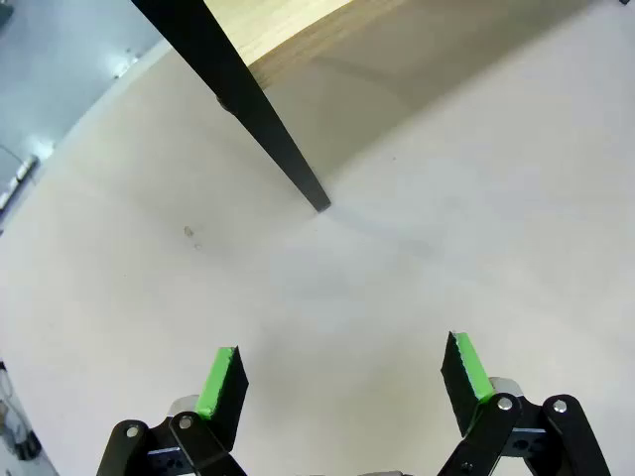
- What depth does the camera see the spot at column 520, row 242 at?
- 217 millimetres
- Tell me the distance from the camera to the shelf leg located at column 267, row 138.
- 123 millimetres
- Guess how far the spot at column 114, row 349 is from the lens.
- 256 millimetres
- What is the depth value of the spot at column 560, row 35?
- 225 millimetres
